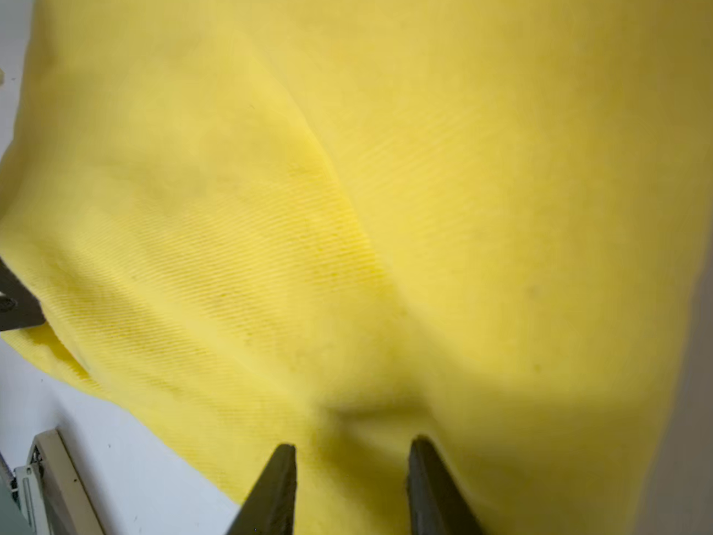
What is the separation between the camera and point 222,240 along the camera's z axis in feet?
0.351

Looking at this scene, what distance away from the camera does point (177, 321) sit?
119mm

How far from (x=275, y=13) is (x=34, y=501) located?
0.316 m

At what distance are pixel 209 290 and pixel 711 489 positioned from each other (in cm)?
13.5

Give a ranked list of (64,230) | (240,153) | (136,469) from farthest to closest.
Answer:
(136,469)
(64,230)
(240,153)

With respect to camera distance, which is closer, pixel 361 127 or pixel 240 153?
pixel 361 127

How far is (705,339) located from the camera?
0.089 meters

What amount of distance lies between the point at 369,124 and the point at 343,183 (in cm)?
1.4

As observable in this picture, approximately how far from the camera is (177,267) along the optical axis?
0.370 feet

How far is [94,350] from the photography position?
0.130m

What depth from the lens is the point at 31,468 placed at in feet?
0.843

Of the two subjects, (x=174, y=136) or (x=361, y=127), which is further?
(x=174, y=136)

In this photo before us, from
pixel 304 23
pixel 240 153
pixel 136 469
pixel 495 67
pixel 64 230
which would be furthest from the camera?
pixel 136 469

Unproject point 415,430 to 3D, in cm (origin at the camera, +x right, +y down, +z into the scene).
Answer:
(1.7, 4.3, 10.7)

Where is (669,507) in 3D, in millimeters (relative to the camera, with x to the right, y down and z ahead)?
(76, 55, 93)

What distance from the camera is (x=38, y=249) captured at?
14.0cm

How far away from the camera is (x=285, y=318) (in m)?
0.107

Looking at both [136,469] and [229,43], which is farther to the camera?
[136,469]

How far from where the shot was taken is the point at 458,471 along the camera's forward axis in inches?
3.81

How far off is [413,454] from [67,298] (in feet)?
0.421

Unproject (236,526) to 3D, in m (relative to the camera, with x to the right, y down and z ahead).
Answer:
(-0.021, 0.043, 0.067)

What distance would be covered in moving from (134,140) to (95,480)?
225mm

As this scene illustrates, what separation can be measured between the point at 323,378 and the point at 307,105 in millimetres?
70
